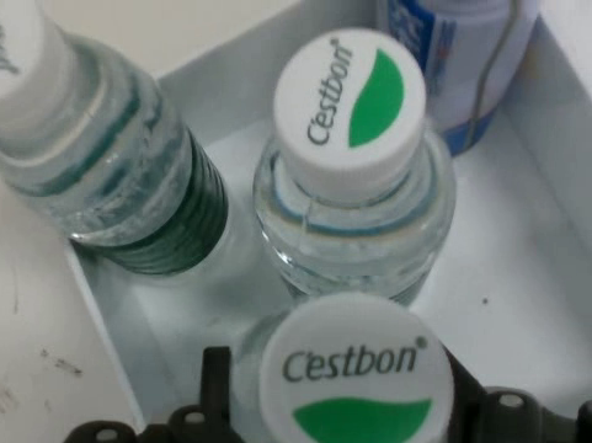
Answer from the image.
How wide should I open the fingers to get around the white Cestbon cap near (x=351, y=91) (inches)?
1.2 inches, roughly.
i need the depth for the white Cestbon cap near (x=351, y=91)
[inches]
Approximately 6.3 inches.
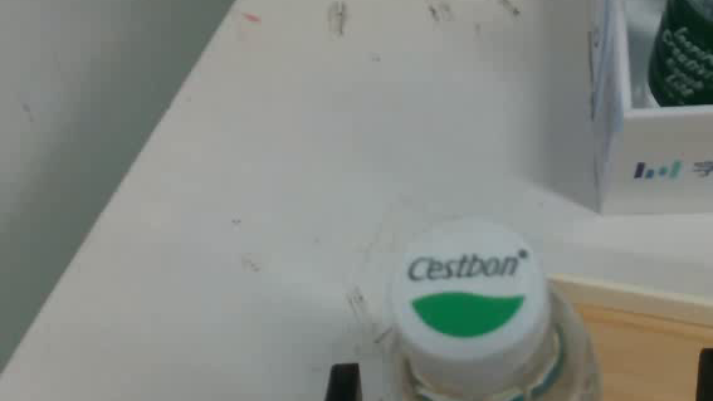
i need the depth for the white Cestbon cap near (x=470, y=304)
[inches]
Approximately 5.8 inches.
